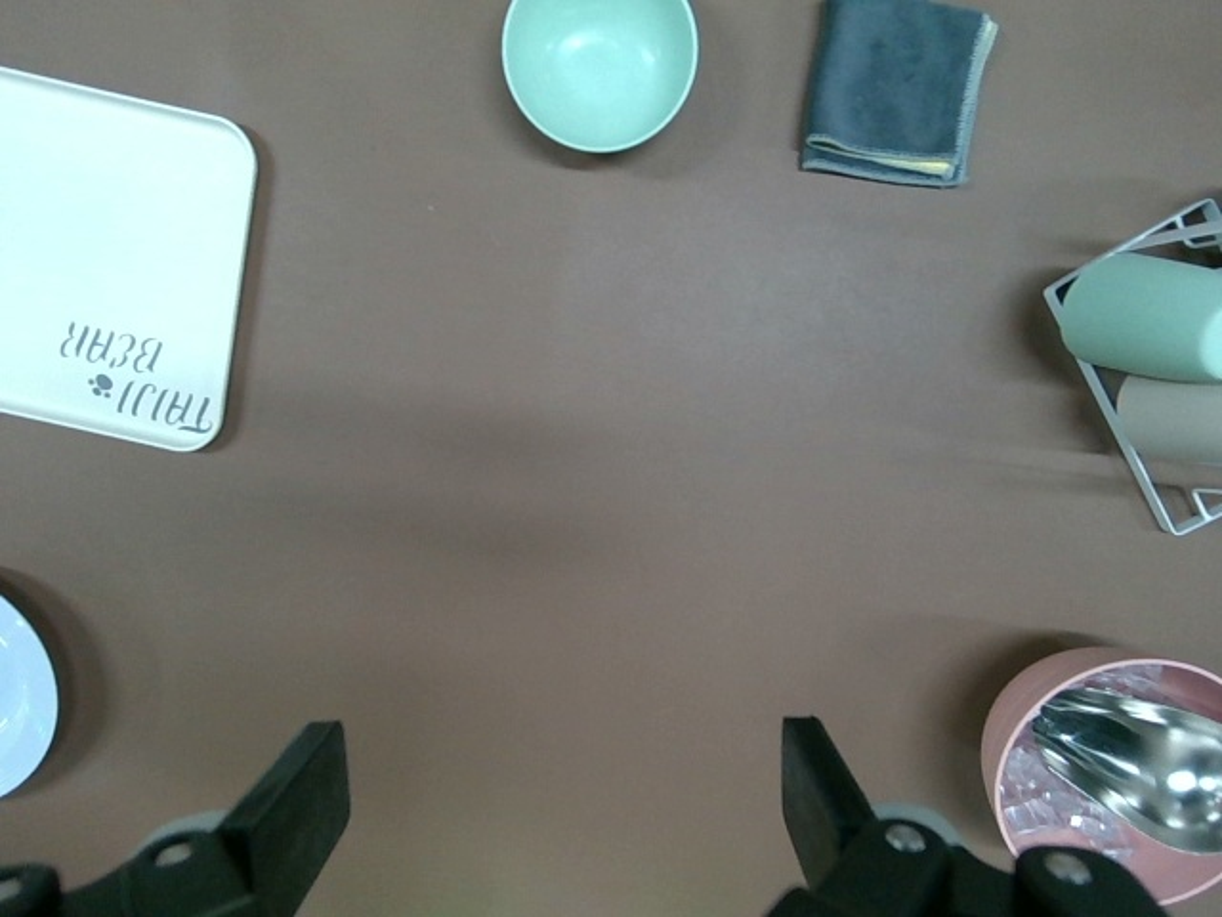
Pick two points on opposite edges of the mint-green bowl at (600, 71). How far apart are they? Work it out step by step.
Actual size ≈ 13.2 cm
Opposite edges: (506, 76), (694, 76)
Size in the image = 694 - 506 = 188 px
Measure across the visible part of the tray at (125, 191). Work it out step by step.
Actual size ≈ 26.7 cm
Opposite edges: (86, 430), (131, 99)
Size in the image = √((131 - 86)² + (430 - 99)²) = 334 px
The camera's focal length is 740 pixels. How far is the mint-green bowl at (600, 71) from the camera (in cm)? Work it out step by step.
Distance from the camera = focal length · actual size / size in the image = 740 · 13.2 / 188 = 52.0 cm
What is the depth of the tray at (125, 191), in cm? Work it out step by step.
Distance from the camera = focal length · actual size / size in the image = 740 · 26.7 / 334 = 59.2 cm
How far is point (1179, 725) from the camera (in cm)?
54.1
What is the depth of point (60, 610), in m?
0.641
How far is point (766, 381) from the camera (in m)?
0.588
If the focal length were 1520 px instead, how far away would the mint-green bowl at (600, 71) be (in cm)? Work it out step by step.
Distance from the camera = focal length · actual size / size in the image = 1520 · 13.2 / 188 = 106.7 cm
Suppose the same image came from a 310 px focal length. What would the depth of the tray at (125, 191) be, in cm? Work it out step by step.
Distance from the camera = focal length · actual size / size in the image = 310 · 26.7 / 334 = 24.8 cm
